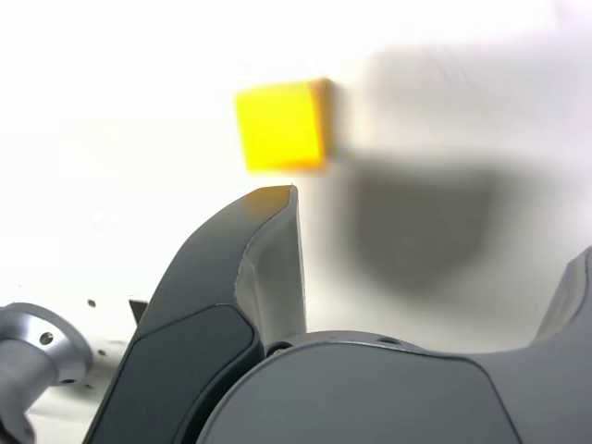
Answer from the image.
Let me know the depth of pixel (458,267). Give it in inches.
9.1
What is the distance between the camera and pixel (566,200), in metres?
0.198
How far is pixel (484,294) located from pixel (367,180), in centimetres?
11.1
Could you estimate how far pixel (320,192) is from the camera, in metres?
0.227
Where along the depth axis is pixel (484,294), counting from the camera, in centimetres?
23.7
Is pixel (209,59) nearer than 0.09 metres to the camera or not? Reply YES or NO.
NO.
